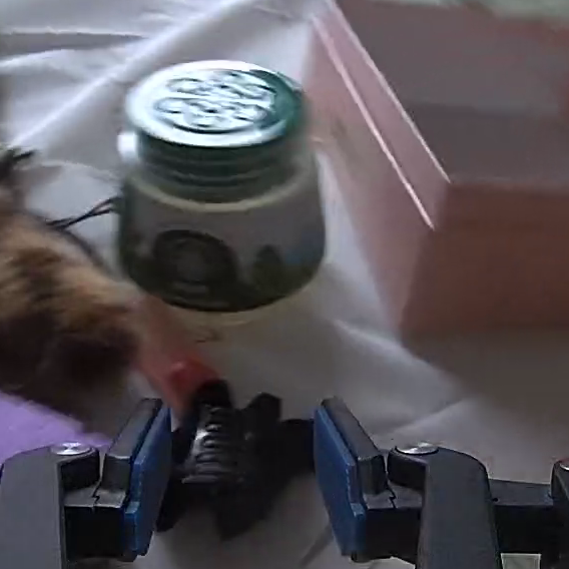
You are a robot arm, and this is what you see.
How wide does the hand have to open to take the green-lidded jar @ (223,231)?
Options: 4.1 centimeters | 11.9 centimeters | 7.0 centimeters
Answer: 7.0 centimeters
